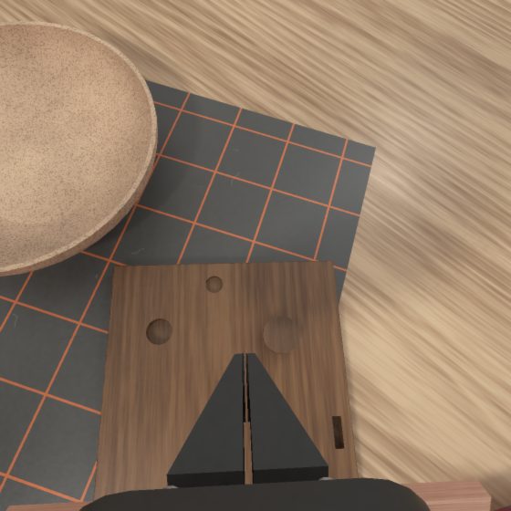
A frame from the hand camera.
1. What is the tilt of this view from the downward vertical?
19°
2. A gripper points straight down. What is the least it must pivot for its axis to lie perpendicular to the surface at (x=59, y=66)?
44°
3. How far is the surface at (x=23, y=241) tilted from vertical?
63°
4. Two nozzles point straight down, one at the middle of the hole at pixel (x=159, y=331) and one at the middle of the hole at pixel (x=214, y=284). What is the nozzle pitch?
4 cm
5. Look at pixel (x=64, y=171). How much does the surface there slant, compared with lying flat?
0°
